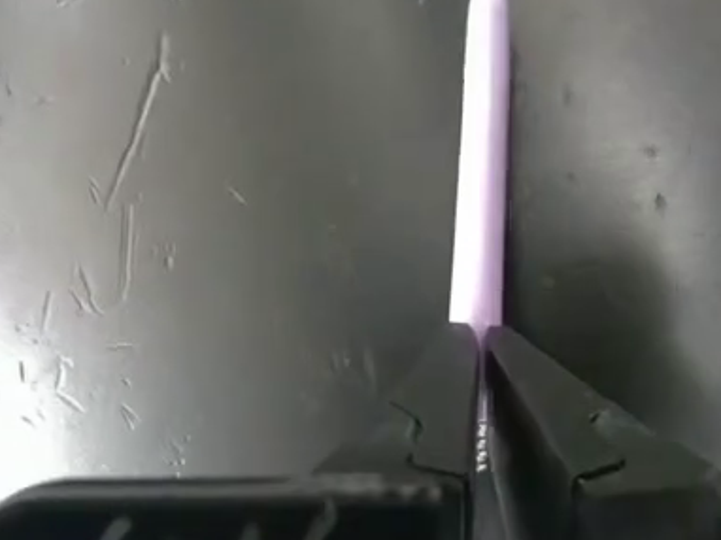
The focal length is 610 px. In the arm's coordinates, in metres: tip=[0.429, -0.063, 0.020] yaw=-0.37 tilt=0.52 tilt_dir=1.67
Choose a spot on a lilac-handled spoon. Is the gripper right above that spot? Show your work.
Lilac-handled spoon: at (480, 153)
Spot straight below the gripper: (495, 345)
Error right in the picture ≈ -0.001 m
Error up in the picture ≈ 0.039 m
Picture right, in the arm's axes = (cos(yaw), sin(yaw)) = (cos(-0.37), sin(-0.37)) = (0.932, -0.362)
Picture up, in the arm's axes = (-sin(yaw), cos(yaw)) = (0.362, 0.932)
Move = error right * picture right + error up * picture up = -0.001 * (0.932, -0.362) + 0.039 * (0.362, 0.932) = (0.013, 0.037) m
Goal = tip + move = (0.429, -0.063) + (0.013, 0.037) = (0.442, -0.026) m
Distance to move = sqrt(0.013^2 + 0.037^2) = 0.039 m
Lined up (within 0.02 m)? 0.039 >= 0.02, so no
